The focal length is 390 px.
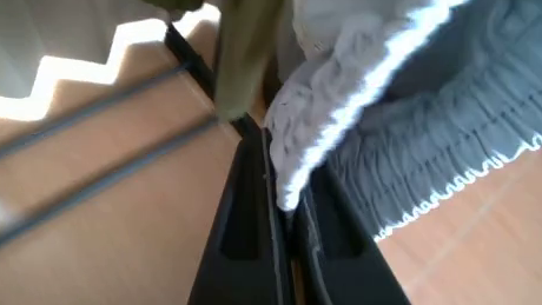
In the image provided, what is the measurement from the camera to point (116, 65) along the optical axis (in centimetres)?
92.4

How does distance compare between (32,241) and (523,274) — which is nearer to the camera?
(32,241)

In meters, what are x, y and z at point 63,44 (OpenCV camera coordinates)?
(-0.446, -0.233, 0.805)

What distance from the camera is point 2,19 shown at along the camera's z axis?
0.652 meters

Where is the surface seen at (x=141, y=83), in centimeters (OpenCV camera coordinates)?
(-31.1, -16.7, 91.7)

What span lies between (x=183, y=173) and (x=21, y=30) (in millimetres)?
415

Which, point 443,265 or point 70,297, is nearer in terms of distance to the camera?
point 70,297

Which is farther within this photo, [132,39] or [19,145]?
[132,39]

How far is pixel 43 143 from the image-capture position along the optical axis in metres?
0.788

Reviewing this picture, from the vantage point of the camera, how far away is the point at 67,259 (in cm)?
69.6

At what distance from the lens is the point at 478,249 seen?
0.901 metres

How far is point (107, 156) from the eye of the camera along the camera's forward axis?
2.654 ft

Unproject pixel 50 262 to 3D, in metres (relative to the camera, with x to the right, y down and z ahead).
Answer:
(-0.409, 0.203, 0.686)

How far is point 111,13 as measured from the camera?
0.826 m

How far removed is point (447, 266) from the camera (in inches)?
33.89

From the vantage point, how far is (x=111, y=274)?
701 millimetres

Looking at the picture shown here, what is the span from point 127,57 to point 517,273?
3.425 feet

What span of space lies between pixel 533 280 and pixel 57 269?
1.008 meters

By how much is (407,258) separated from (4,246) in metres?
0.803

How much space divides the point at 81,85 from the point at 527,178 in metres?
1.136

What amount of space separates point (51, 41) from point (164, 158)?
338mm
